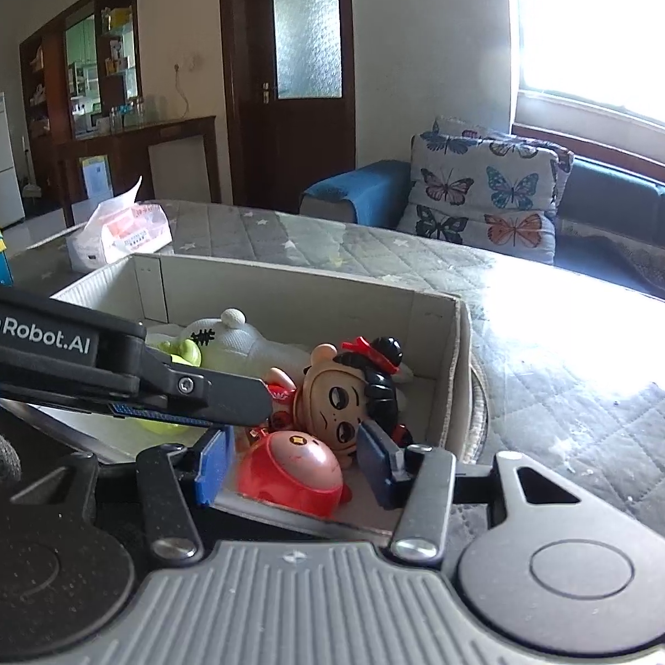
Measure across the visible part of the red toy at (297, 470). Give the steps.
Physical size ≈ 4.4 cm
Endpoints: (245, 455), (343, 484)
Apparent size = sqrt((343 - 245)^2 + (484 - 455)^2) = 102 px
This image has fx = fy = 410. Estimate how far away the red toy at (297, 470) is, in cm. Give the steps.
Depth = focal length * physical size / apparent size = 410 * 4.4 / 102 = 17.7 cm
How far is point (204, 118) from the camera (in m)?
2.225
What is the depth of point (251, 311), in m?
0.313
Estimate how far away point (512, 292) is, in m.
0.392
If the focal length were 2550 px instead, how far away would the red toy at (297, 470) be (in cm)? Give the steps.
Depth = focal length * physical size / apparent size = 2550 * 4.4 / 102 = 110.0 cm
